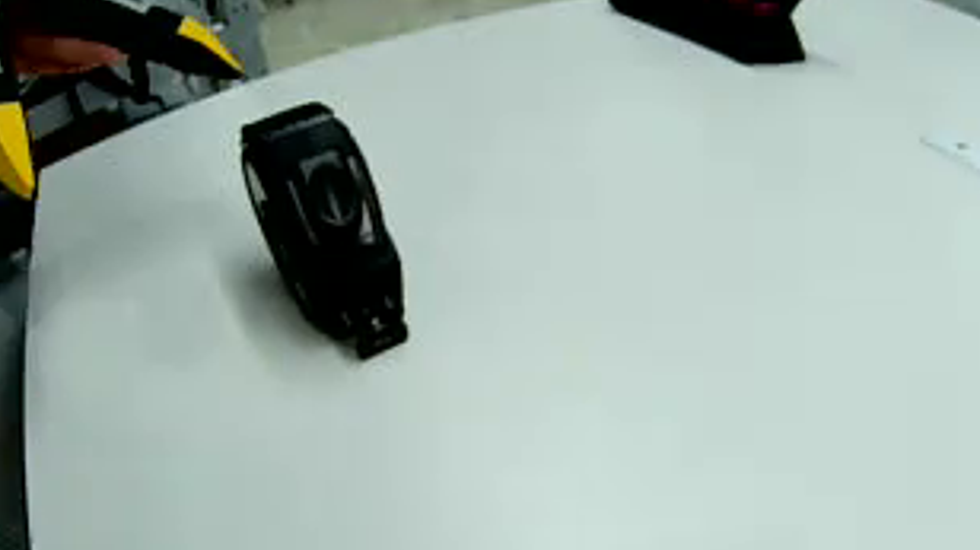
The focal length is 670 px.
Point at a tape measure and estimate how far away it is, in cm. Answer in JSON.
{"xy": [322, 220], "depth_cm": 26.3}
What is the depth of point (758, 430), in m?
0.23
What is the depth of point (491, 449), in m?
0.24
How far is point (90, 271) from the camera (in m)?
0.37
